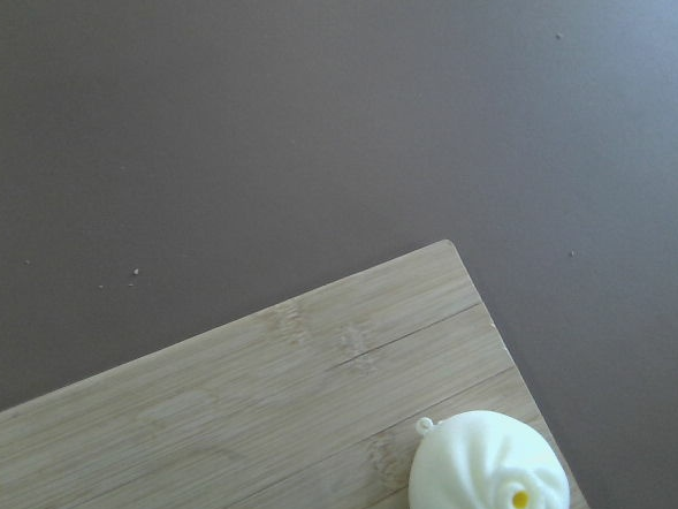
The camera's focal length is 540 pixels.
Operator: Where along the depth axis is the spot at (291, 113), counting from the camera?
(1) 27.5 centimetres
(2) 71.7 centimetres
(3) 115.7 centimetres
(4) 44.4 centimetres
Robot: (1) 27.5 centimetres
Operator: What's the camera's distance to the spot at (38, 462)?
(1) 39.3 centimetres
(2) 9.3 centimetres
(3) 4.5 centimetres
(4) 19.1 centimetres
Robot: (4) 19.1 centimetres
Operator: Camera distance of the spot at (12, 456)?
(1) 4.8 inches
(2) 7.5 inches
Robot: (2) 7.5 inches
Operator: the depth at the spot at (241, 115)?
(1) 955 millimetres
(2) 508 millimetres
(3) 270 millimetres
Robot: (3) 270 millimetres
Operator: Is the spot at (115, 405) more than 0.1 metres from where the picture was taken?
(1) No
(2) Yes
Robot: (2) Yes
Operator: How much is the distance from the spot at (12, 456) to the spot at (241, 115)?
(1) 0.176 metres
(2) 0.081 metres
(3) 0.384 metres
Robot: (1) 0.176 metres
